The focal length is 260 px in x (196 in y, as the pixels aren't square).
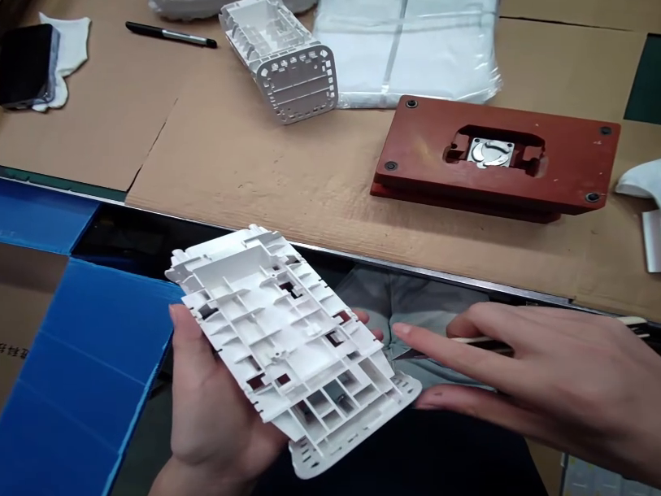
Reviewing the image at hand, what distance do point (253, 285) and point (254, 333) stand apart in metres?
0.043

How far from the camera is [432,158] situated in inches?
9.93

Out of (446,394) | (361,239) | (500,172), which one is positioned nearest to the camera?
(446,394)

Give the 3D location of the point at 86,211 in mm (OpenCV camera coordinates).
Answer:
(-347, -68, 377)

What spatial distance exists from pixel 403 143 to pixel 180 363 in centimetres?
29.4

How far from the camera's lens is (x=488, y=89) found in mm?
312

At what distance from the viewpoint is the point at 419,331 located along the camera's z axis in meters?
0.152

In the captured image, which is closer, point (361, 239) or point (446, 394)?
point (446, 394)

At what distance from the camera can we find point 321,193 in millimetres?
322

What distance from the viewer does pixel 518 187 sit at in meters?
0.243

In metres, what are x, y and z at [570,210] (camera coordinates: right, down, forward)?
(0.229, -0.047, 0.250)

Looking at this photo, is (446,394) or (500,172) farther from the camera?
(500,172)

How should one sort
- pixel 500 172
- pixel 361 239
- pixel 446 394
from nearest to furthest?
1. pixel 446 394
2. pixel 500 172
3. pixel 361 239

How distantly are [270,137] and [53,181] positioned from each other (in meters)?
0.292

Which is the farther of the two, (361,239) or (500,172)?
(361,239)

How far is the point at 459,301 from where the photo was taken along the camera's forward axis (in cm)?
35.2

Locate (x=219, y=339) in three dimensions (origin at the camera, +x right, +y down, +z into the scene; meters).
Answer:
(-0.064, 0.071, 0.149)

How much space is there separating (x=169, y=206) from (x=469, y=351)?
0.362 meters

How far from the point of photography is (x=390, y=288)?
0.420m

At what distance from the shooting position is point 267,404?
0.136 m

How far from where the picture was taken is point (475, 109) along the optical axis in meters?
0.260

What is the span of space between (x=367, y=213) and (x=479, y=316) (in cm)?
20.5

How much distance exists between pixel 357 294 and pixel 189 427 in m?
0.317
